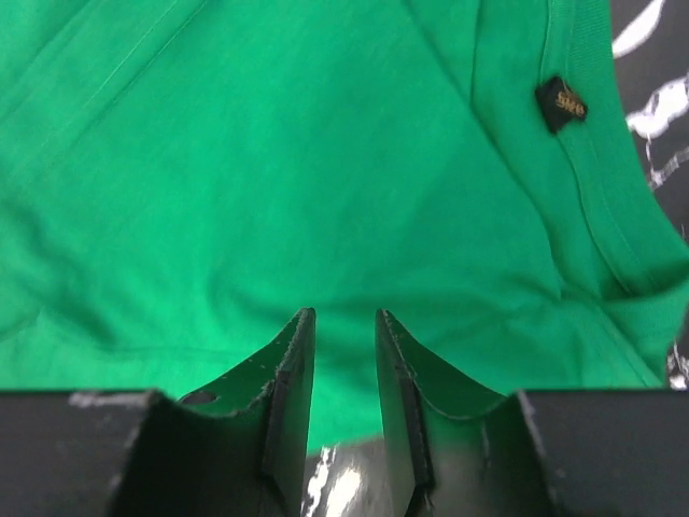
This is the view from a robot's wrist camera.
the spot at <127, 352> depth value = 0.191 meters.
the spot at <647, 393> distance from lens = 0.034 meters.
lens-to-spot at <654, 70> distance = 0.143 meters.
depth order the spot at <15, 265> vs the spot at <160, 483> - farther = The spot at <15, 265>.
